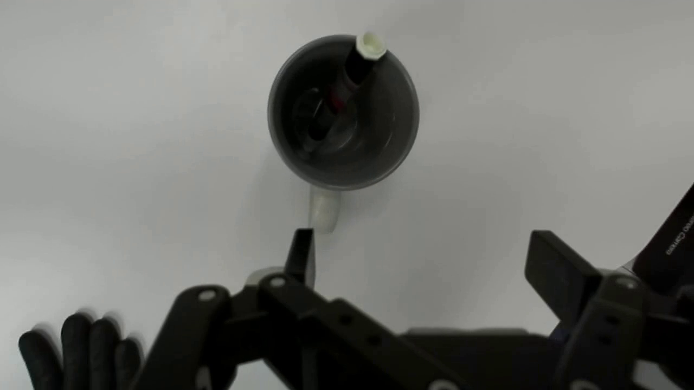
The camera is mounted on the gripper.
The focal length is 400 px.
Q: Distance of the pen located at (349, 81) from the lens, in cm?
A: Roughly 22.6 centimeters.
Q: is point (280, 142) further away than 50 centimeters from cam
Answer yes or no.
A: No
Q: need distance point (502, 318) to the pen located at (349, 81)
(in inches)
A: Around 12.4 inches, point to point.
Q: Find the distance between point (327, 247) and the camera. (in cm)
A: It's roughly 36.8 centimeters from the lens.
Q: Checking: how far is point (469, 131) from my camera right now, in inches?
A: That's 14.6 inches.
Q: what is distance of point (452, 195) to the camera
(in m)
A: Roughly 0.381 meters.
